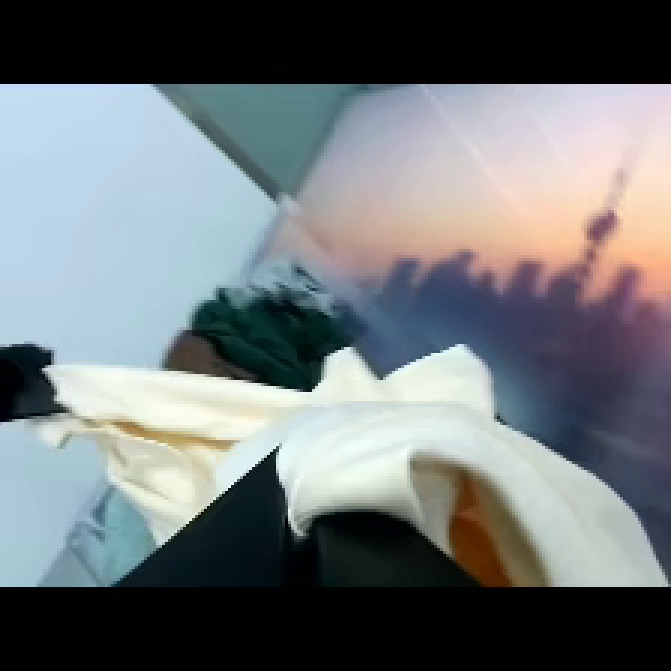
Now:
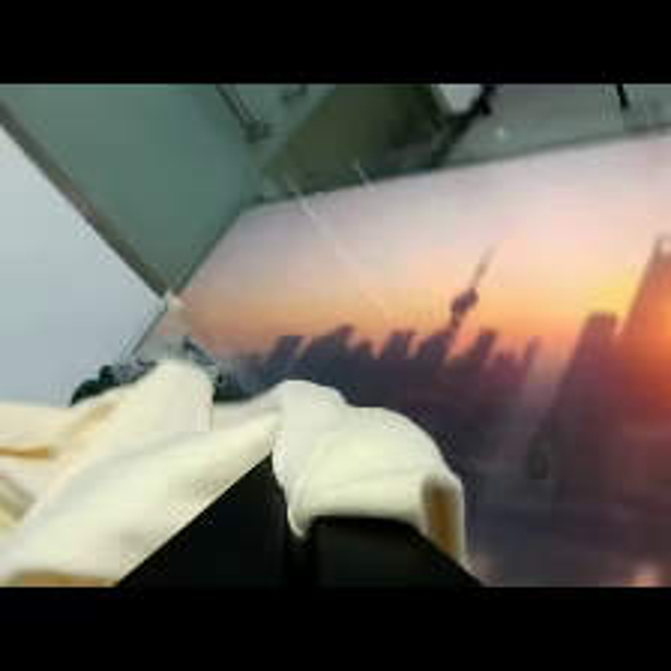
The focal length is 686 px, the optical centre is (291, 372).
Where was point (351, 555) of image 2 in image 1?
on the gripper
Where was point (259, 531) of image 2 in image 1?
on the gripper
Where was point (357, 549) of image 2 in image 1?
on the gripper
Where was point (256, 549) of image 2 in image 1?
on the gripper
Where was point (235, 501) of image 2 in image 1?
on the gripper
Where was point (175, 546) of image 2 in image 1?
on the gripper
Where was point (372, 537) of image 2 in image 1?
on the gripper
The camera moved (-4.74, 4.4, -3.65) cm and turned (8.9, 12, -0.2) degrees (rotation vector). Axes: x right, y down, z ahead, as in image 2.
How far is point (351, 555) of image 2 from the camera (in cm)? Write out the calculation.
Match in image 1: it moves with the camera, so can't triangulate
Depth ≈ 13.1 cm
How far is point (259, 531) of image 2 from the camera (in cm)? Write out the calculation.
Match in image 1: it moves with the camera, so can't triangulate
Depth ≈ 14.0 cm
